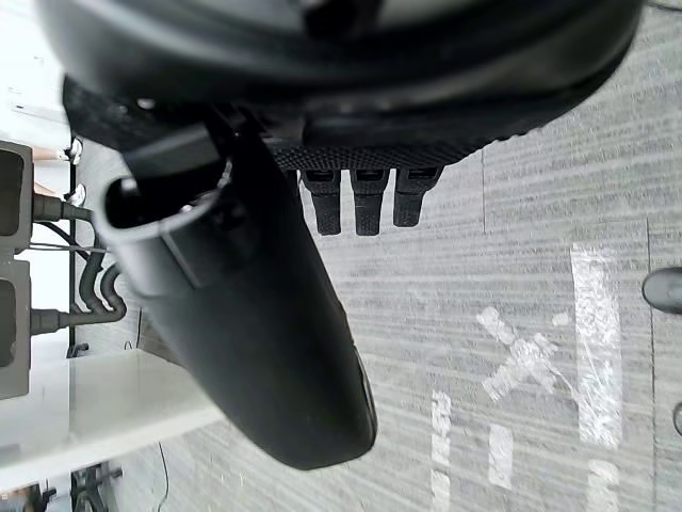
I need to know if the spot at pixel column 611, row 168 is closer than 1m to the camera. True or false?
True.

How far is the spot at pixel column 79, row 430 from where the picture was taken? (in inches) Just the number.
34.5

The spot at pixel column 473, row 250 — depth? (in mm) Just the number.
633

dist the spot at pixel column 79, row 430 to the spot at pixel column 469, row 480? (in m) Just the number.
1.008

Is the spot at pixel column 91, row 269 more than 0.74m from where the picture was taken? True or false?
True.

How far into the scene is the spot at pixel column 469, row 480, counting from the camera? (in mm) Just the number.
635

